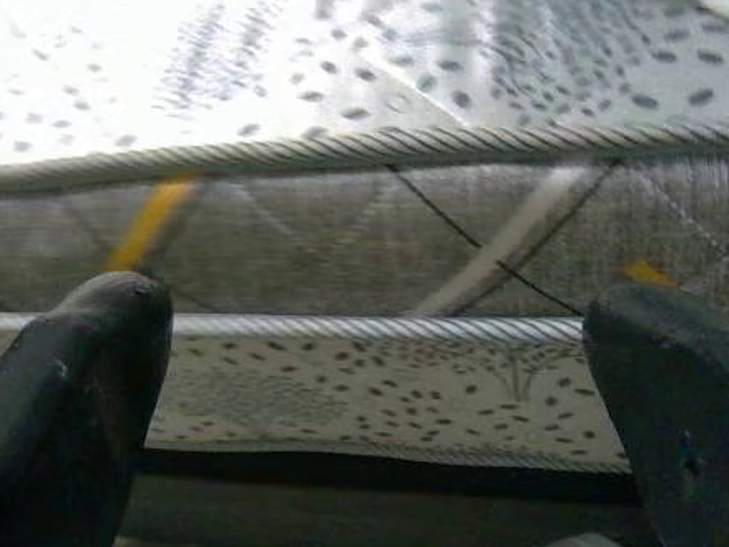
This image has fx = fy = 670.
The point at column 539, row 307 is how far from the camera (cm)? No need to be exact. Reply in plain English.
Estimated at 24 cm.

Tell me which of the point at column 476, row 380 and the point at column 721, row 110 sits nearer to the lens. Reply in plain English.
The closer one is the point at column 721, row 110.

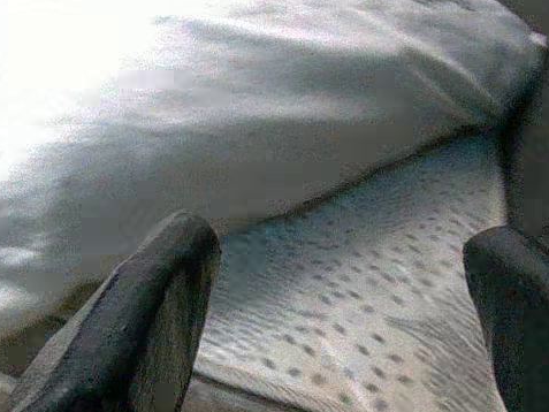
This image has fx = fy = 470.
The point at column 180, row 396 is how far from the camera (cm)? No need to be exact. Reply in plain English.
Estimated at 8 cm.

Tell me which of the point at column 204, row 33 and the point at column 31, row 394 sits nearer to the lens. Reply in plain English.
The closer one is the point at column 31, row 394.

